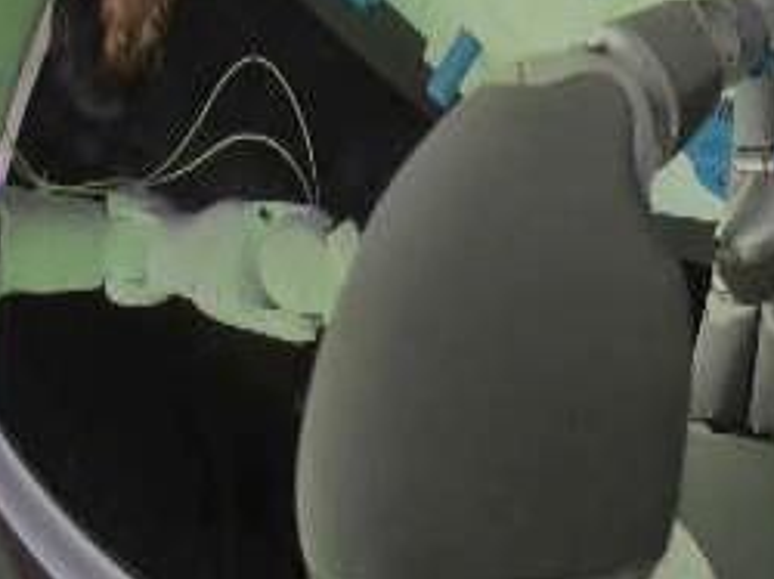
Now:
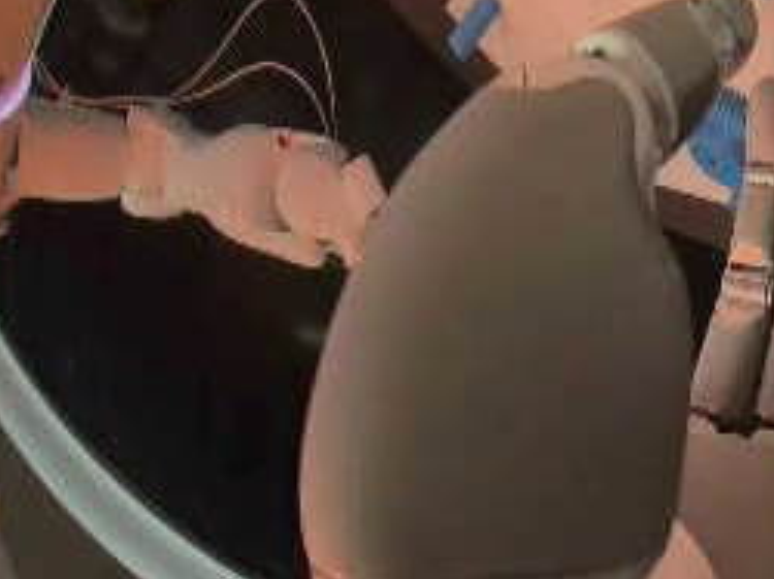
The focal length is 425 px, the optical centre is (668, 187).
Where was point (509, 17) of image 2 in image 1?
[490, 55]
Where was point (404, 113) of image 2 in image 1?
[387, 170]
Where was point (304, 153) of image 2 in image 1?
[288, 224]
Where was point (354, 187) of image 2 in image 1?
[340, 254]
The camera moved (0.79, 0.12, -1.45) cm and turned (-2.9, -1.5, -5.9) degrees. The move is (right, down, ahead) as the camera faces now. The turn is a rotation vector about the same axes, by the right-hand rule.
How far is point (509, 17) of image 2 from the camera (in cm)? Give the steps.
Same point in image 1: (490, 55)
Lens distortion: too large to triangulate
Depth by eye: about 27.8 cm
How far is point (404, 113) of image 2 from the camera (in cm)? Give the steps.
Same point in image 1: (387, 170)
Lens distortion: too large to triangulate
Depth by eye: about 69.0 cm
